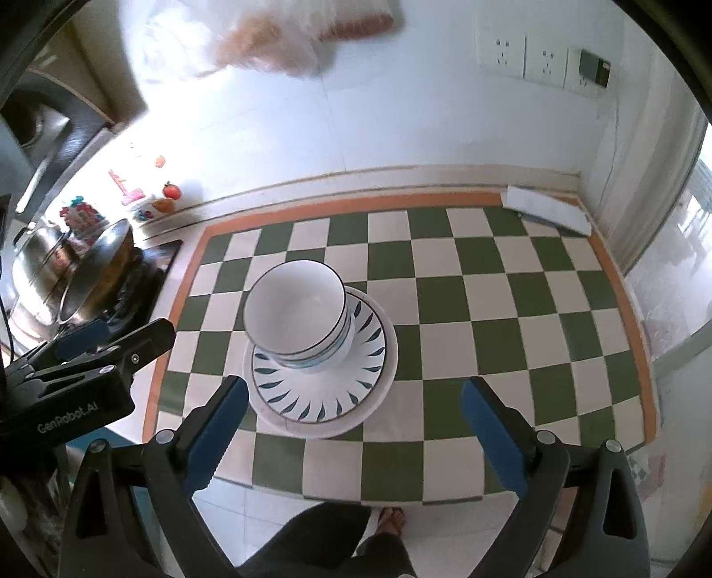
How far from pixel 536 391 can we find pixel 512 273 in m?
0.19

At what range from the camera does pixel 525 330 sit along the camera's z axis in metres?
0.34

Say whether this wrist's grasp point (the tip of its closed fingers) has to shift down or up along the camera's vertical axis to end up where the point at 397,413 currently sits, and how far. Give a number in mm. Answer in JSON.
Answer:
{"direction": "down", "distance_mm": 107}

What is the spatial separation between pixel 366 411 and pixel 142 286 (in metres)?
0.59

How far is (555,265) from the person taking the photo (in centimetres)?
38.1

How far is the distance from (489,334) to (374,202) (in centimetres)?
33.0

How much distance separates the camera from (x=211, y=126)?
16.25 inches

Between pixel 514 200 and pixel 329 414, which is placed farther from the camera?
pixel 514 200

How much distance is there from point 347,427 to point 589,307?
0.41 m

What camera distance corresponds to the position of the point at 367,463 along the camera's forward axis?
291 mm

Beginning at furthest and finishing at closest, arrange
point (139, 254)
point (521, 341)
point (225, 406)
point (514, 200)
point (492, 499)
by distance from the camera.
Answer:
1. point (139, 254)
2. point (514, 200)
3. point (521, 341)
4. point (492, 499)
5. point (225, 406)

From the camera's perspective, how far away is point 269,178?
54.3 cm

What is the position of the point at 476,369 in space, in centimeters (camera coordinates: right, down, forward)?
(16.0, 9.3, 32.8)

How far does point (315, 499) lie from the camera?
275 millimetres

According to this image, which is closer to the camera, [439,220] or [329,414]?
[329,414]

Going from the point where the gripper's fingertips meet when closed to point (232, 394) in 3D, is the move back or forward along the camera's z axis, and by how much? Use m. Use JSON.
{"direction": "back", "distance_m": 0.035}

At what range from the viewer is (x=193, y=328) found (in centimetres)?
44.5

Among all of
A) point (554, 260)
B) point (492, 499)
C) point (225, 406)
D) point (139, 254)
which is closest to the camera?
point (225, 406)

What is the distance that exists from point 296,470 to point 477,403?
0.978ft

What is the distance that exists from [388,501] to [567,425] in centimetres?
25.2

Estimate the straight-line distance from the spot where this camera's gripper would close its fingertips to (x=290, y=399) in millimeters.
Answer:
226

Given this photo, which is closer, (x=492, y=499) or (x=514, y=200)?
(x=492, y=499)

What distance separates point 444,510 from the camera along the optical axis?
774 millimetres

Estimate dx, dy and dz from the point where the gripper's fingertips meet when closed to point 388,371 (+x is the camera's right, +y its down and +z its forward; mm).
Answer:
(37, 45, 171)

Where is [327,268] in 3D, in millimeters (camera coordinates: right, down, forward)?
(-29, -32, 295)

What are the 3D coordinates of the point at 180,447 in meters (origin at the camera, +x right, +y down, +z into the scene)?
(-0.052, 0.045, 0.062)

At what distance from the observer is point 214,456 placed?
0.244 feet
